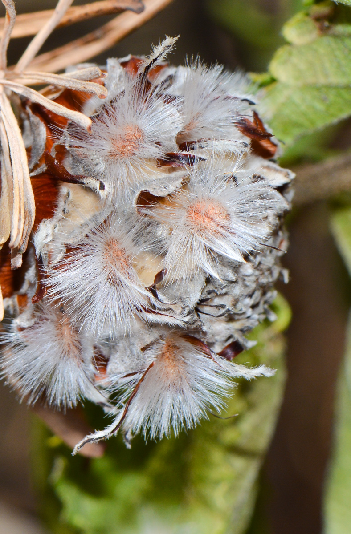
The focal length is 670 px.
Taking depth into account, the dried stem near [62, 82] and the fluffy white seed near [171, 388] are 3.5 centimeters apart.
The dried stem near [62, 82] lies at roughly 7.2 centimeters from the camera.
The estimated depth of the fluffy white seed near [171, 388] from the camera is 7.3 centimeters.
Of the surface at [127, 296] and the surface at [350, 454], nearest the camera position is the surface at [127, 296].
The depth at the rust-colored scale near [257, 136] is 7.4 centimeters.
